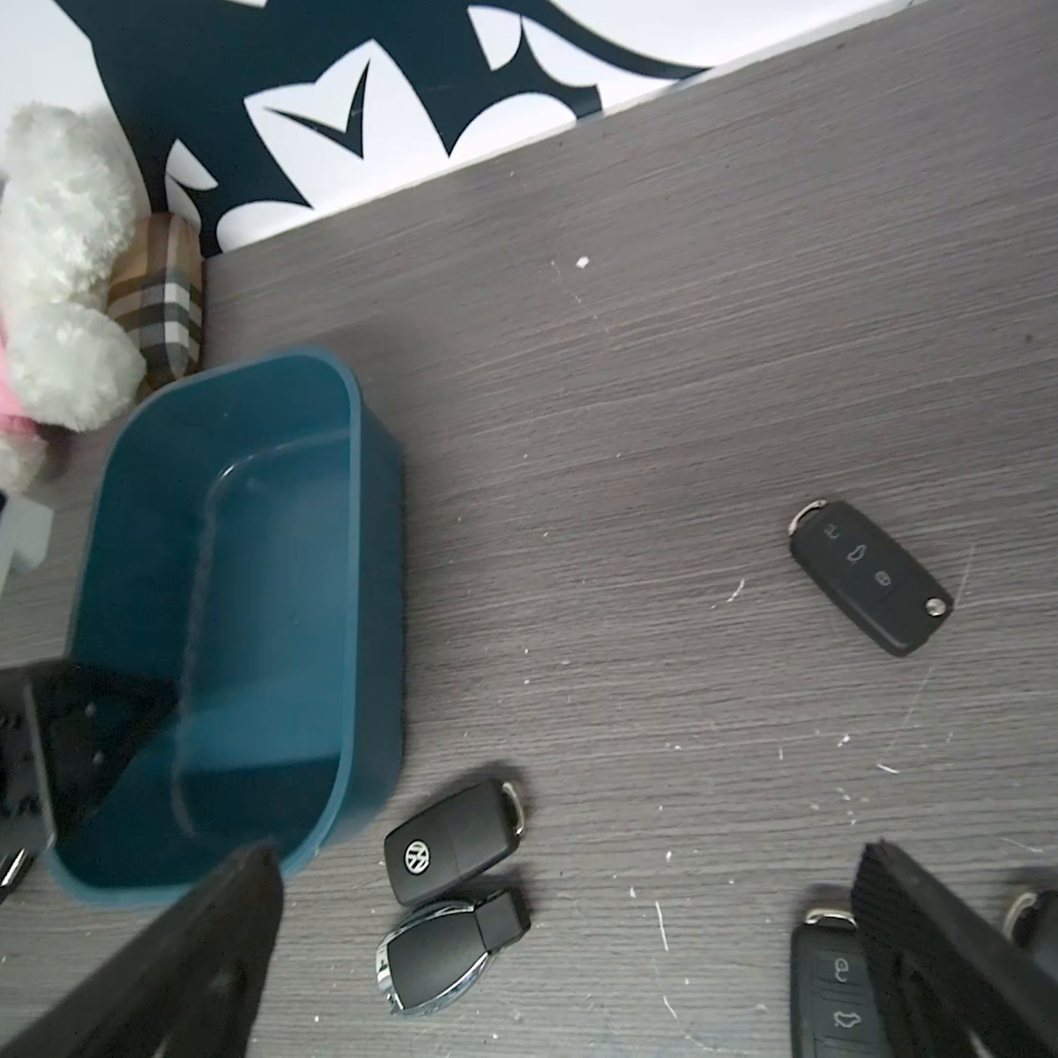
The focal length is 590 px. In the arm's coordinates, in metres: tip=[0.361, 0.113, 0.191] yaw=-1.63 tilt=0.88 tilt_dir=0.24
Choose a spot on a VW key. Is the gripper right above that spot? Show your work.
VW key: at (454, 842)
Spot straight below the gripper: (732, 812)
Offset right in the picture ≈ -0.123 m
Offset up in the picture ≈ -0.013 m
Picture right, in the arm's axes = (cos(yaw), sin(yaw)) = (cos(-1.63), sin(-1.63)) = (-0.059, -0.998)
Picture up, in the arm's axes = (-sin(yaw), cos(yaw)) = (0.998, -0.059)
Move = offset right * picture right + offset up * picture up = -0.123 * (-0.059, -0.998) + (-0.013) * (0.998, -0.059) = (-0.006, 0.124) m
New position = tip + move = (0.361, 0.113) + (-0.006, 0.124) = (0.355, 0.237) m
Distance to move = sqrt((-0.006)^2 + 0.124^2) = 0.124 m
Lined up (within 0.02 m)? 0.124 >= 0.02, so no
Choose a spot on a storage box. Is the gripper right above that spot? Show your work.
Storage box: at (279, 586)
Spot straight below the gripper: (732, 812)
Offset right in the picture ≈ -0.256 m
Offset up in the picture ≈ 0.111 m
Picture right, in the arm's axes = (cos(yaw), sin(yaw)) = (cos(-1.63), sin(-1.63)) = (-0.059, -0.998)
Picture up, in the arm's axes = (-sin(yaw), cos(yaw)) = (0.998, -0.059)
Move = offset right * picture right + offset up * picture up = -0.256 * (-0.059, -0.998) + 0.111 * (0.998, -0.059) = (0.126, 0.249) m
New position = tip + move = (0.361, 0.113) + (0.126, 0.249) = (0.487, 0.362) m
Distance to move = sqrt(0.126^2 + 0.249^2) = 0.279 m
Lined up (within 0.02 m)? 0.279 >= 0.02, so no
